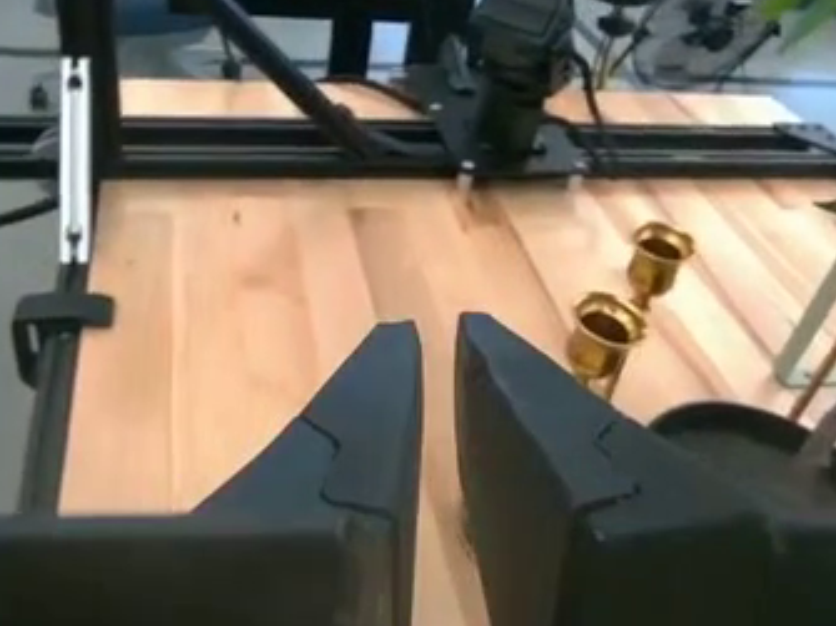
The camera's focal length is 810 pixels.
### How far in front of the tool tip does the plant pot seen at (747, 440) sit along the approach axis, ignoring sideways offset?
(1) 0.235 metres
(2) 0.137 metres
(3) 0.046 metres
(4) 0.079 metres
1

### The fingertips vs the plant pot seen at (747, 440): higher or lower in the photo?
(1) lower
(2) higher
2

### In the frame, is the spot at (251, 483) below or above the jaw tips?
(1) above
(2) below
2

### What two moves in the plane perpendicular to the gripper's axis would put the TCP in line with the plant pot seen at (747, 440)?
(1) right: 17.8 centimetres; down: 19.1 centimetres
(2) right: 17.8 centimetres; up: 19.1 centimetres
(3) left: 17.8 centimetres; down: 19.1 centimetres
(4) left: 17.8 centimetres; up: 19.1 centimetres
1

